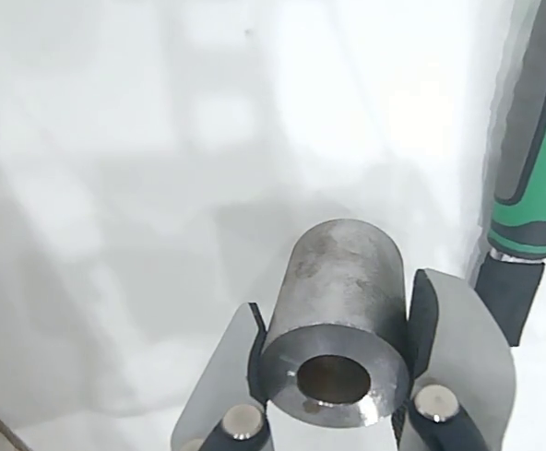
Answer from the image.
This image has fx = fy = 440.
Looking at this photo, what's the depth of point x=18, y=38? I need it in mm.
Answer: 151 millimeters
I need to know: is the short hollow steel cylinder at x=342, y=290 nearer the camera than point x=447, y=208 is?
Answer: yep
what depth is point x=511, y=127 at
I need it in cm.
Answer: 12.2 centimeters
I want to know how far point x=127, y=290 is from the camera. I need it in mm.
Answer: 185 millimeters
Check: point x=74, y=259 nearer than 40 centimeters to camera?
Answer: yep
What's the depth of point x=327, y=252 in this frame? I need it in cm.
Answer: 12.0 centimeters
